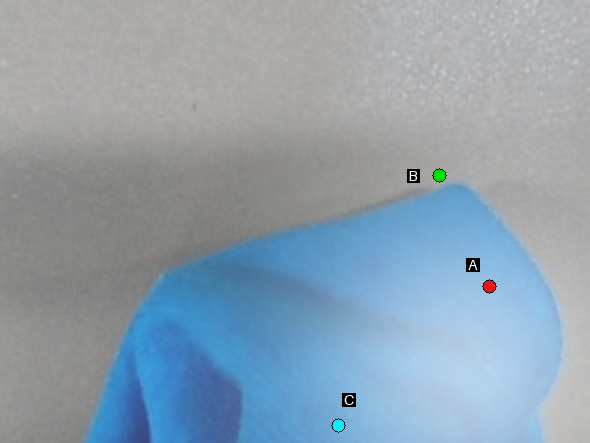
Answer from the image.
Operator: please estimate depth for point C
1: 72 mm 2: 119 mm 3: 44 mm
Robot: 2
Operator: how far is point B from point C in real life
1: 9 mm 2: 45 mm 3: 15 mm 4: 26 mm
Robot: 2
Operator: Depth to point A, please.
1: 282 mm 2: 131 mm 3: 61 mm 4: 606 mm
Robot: 2
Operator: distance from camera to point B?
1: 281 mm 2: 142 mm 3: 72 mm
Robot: 2
